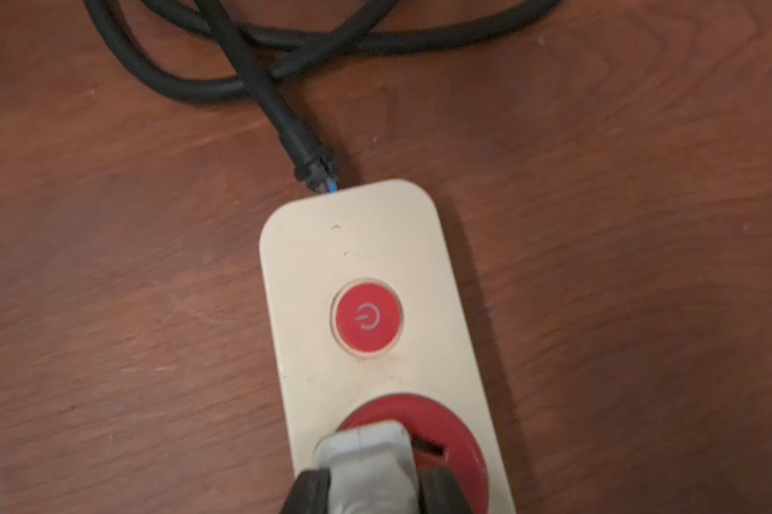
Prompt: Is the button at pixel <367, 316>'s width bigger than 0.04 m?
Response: no

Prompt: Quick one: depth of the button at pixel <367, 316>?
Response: 11.5 cm

